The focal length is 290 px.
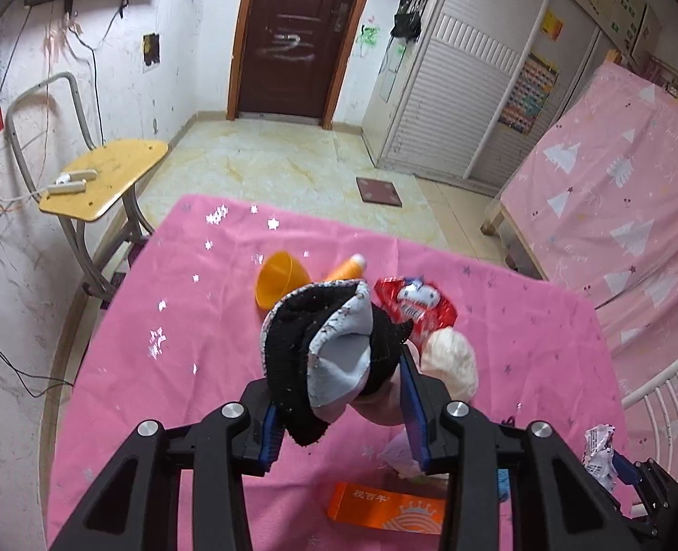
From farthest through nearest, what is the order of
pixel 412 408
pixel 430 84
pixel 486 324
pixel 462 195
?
pixel 462 195 > pixel 430 84 > pixel 486 324 > pixel 412 408

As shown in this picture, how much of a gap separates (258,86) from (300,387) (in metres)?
2.499

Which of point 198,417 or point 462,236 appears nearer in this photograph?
point 198,417

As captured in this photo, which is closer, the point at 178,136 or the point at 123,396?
the point at 123,396

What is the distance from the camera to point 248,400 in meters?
0.084

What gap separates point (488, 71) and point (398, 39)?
632 millimetres

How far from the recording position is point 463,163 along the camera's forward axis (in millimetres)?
1955

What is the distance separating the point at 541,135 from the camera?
175.0cm

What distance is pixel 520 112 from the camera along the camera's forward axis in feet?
5.304

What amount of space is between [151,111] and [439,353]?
71.29 inches

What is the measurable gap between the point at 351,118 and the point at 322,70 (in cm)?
50.2

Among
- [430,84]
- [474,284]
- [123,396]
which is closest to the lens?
[123,396]

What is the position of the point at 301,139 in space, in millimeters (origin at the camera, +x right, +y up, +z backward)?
(-283, 1027, -2020)

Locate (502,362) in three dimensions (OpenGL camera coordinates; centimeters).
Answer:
(14.6, -7.7, -22.2)

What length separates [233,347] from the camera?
0.180 meters

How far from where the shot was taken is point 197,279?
206mm

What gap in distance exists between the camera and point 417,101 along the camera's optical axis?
1571mm

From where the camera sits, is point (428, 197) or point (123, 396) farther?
point (428, 197)

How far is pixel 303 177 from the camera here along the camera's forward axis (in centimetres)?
167.8

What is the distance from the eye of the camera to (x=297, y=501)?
12.6 cm

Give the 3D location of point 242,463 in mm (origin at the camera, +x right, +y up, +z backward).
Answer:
(-26, -50, -62)

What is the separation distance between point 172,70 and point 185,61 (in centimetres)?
25.8

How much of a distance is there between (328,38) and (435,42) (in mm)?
893
